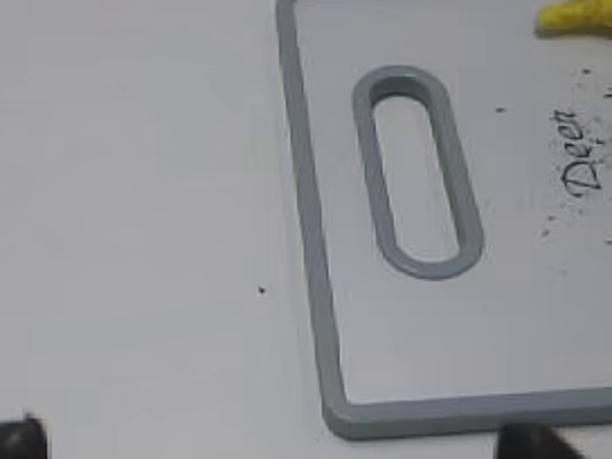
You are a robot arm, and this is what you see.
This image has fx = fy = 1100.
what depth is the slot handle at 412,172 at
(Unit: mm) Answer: ~441 mm
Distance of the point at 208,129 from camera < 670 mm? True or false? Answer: true
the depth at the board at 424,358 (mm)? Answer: ~386 mm
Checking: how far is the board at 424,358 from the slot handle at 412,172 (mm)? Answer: ~87 mm
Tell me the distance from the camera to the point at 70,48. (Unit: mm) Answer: ~491 mm
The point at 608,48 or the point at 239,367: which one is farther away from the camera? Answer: the point at 608,48
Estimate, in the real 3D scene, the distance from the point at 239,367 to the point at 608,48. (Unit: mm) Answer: ~218 mm
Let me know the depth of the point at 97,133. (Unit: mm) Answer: ~459 mm
